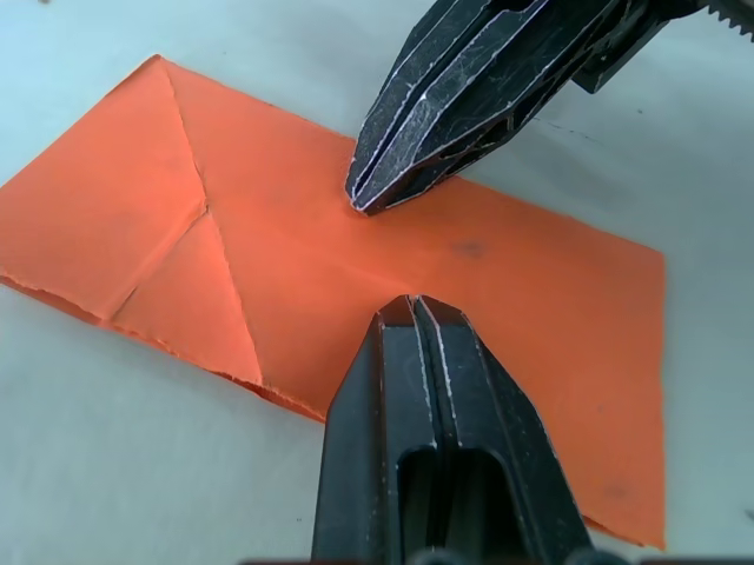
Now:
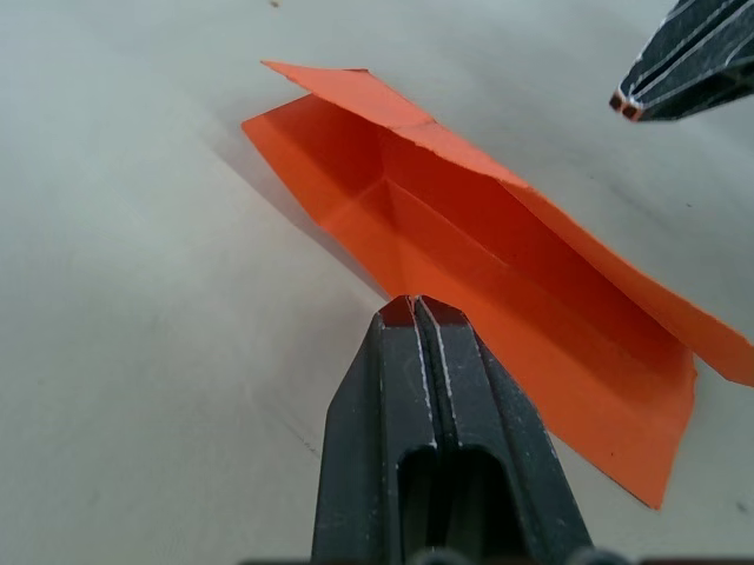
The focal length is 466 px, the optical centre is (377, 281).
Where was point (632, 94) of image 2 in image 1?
moved
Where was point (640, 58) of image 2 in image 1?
moved
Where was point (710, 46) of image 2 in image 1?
moved
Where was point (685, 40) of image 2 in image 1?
moved
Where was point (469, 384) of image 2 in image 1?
on the gripper
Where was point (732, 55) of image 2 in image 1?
moved
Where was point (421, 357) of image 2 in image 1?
on the gripper
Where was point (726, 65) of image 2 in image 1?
moved
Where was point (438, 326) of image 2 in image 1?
on the gripper
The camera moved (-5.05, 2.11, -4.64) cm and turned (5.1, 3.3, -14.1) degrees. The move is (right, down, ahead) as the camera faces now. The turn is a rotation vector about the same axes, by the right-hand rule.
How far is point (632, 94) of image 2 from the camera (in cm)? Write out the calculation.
Same point in image 1: it moved, so can't triangulate
Depth ≈ 10.9 cm
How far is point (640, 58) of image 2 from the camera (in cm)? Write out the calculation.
Same point in image 1: it moved, so can't triangulate
Depth ≈ 11.0 cm
